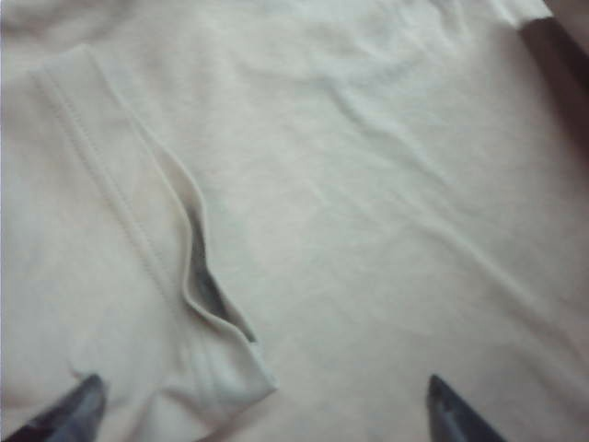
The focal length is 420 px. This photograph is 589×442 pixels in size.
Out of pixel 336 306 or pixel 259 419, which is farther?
pixel 336 306

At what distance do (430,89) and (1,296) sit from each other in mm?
241

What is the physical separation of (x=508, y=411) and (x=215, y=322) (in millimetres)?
171

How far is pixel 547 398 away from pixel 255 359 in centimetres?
18.4

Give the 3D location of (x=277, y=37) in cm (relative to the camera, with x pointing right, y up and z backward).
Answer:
(-1.3, 9.8, -22.3)

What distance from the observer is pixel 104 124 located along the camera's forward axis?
18.1cm

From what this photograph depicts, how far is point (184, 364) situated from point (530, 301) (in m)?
0.202

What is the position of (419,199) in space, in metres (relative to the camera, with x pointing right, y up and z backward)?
(0.066, 0.013, -0.236)

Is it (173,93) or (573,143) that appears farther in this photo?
(573,143)

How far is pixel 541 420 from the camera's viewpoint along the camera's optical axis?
0.236 m

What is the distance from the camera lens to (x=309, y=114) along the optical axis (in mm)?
221

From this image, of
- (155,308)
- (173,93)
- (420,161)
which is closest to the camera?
(155,308)

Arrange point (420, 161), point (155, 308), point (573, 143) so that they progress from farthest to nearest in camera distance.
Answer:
point (573, 143) → point (420, 161) → point (155, 308)

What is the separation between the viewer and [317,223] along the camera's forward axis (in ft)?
0.686

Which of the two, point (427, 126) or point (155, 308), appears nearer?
point (155, 308)

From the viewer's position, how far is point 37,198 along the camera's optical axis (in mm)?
165

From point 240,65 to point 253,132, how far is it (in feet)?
0.117

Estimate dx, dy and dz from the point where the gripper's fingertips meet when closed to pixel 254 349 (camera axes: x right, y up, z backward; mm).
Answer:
(-10, -12, -70)

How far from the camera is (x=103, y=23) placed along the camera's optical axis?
190mm

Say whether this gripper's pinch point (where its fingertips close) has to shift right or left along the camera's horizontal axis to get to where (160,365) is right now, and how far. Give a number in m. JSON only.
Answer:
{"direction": "left", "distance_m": 0.048}

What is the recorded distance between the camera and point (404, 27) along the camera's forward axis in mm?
259

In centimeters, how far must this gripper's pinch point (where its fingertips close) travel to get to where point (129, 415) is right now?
9.4

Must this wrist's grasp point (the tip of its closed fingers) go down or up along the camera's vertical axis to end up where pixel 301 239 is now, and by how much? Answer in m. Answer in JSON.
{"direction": "up", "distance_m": 0.029}

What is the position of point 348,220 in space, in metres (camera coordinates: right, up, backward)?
(0.024, 0.001, -0.216)

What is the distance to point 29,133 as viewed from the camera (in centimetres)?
16.9

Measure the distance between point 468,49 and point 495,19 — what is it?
41mm

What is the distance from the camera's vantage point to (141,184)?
0.594ft
